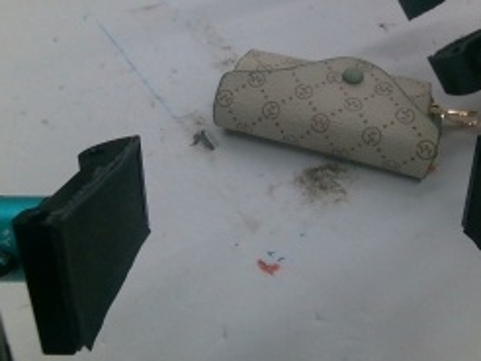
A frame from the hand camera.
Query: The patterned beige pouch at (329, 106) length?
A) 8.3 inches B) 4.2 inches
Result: B) 4.2 inches
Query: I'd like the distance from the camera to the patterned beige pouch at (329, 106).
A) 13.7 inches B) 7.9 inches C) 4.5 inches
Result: B) 7.9 inches
